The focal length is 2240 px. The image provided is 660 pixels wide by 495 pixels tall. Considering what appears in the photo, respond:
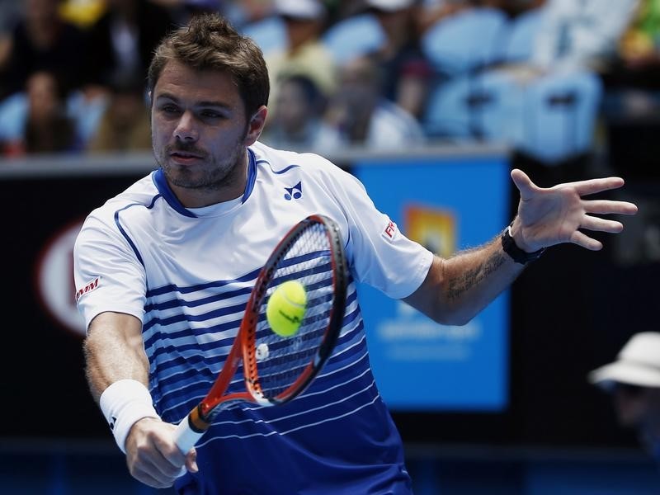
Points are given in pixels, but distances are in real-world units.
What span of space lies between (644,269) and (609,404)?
3.49 feet

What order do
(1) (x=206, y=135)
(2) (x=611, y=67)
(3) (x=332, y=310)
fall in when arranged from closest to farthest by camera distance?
(3) (x=332, y=310) → (1) (x=206, y=135) → (2) (x=611, y=67)

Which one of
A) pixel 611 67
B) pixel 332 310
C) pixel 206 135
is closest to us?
pixel 332 310

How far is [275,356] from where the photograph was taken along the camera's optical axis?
6070 mm

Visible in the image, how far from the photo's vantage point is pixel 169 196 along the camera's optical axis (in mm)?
7004

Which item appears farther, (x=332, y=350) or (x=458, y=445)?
(x=458, y=445)

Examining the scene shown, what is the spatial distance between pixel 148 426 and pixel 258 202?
176cm

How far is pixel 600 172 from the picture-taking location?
16062 millimetres

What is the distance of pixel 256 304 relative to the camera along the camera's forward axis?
20.1ft

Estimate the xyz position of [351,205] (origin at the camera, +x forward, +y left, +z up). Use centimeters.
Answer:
(728, -7, 14)

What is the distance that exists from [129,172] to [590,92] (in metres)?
4.13

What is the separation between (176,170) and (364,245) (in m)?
0.86

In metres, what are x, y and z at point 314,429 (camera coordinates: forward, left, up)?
(6.91, 0.05, -0.56)

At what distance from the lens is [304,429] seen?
22.6 feet

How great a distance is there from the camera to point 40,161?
18.8 meters

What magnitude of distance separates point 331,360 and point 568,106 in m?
8.98

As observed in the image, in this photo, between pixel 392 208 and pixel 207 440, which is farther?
pixel 392 208

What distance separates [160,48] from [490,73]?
9744 mm

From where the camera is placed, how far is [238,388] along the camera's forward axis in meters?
6.72

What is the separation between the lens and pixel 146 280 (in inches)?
269

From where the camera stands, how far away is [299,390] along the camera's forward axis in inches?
221

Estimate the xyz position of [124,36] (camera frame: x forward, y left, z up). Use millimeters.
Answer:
(19844, 1815, 1866)

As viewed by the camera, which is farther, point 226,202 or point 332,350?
point 226,202
